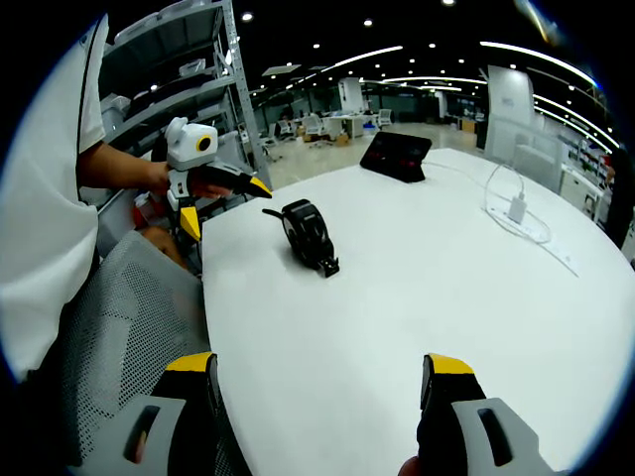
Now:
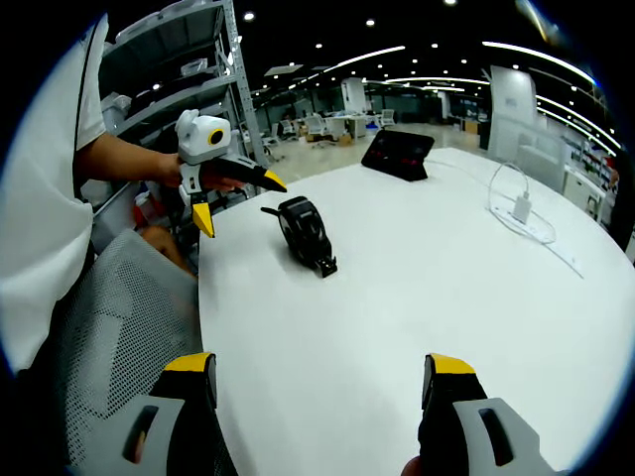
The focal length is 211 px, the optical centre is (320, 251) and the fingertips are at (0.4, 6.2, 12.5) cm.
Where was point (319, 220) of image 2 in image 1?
[322, 223]
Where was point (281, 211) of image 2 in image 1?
[284, 214]
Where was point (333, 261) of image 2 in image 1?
[335, 262]
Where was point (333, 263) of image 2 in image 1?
[336, 263]
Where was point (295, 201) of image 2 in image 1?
[298, 204]
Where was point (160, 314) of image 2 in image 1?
[165, 315]
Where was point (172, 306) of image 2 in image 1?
[175, 307]
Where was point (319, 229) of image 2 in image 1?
[322, 231]
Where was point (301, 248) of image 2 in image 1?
[304, 249]
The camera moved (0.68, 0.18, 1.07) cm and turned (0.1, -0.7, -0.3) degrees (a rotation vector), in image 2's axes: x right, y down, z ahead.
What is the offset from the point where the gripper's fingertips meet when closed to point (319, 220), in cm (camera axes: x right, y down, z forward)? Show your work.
Same point in image 1: (322, 223)
Lens distortion: small
Corrected for the turn = (322, 223) rotated by (-0.1, 0.7, 0.3) degrees = (325, 223)
Parallax in x = 325 - 319 = 6 px, too small to triangulate
Depth: about 26.8 cm
Right of the camera = (x - centre x) * depth / focal length = (319 - 320) * 26.8 / 211 = -0.1 cm
Down from the camera = (y - centre y) * depth / focal length = (220 - 251) * 26.8 / 211 = -3.9 cm
From the fingertips = (right, down, depth) - fingertips = (-0.1, -3.9, 26.8) - (0.4, 6.2, 12.5) = (-0.5, -10.1, 14.3) cm
Would closing now pinch that exact spot? no
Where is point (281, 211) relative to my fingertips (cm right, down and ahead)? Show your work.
Same point in image 1: (284, 214)
Lens distortion: small
Corrected for the turn = (284, 214) rotated by (-0.1, 0.7, 0.3) degrees = (287, 214)
Parallax in x = 287 - 281 = 6 px, too small to triangulate
Depth: about 28.6 cm
Right of the camera: about -5.4 cm
Down from the camera: about -5.6 cm
From the fingertips = (right, down, depth) - fingertips = (-5.4, -5.6, 28.6) - (0.4, 6.2, 12.5) = (-5.8, -11.8, 16.1) cm
Would closing now pinch that exact spot? no
